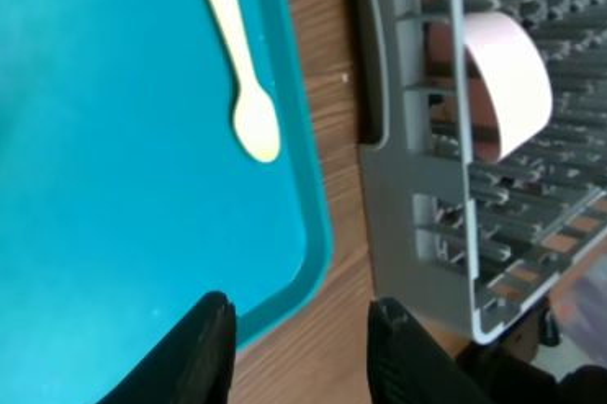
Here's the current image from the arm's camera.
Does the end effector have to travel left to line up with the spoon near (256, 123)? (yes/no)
yes
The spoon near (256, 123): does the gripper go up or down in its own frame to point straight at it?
In the end effector's frame, pointing straight at the spoon near (256, 123) requires the gripper to move down.
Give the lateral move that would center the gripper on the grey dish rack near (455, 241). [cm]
Around 11.9 cm right.
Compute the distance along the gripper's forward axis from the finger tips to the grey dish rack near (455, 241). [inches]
The grey dish rack near (455, 241) is 10.4 in ahead.
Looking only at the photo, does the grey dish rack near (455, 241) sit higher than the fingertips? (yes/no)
Yes.
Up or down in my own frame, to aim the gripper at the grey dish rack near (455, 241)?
In the tool frame, pointing straight at the grey dish rack near (455, 241) requires the gripper to move down.
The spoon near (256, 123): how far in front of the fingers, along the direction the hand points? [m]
0.264 m ahead.
